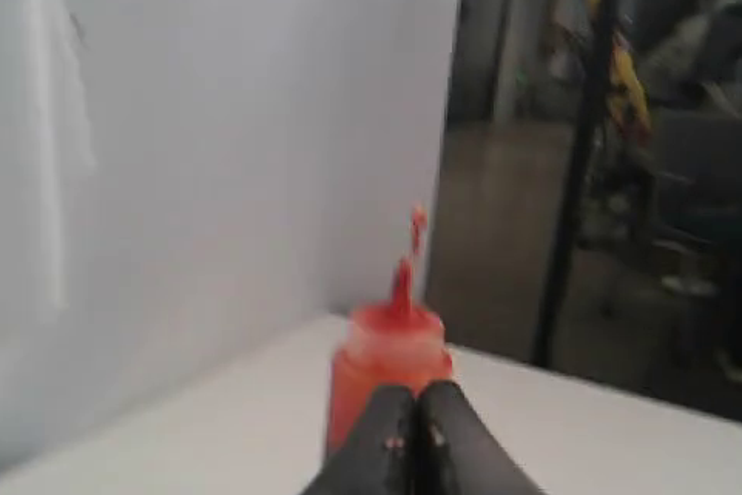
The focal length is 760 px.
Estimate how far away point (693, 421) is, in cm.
69.4
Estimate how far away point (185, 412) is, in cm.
64.1
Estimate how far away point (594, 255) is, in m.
3.931
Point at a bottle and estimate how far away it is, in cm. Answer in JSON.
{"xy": [395, 341], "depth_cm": 40.7}
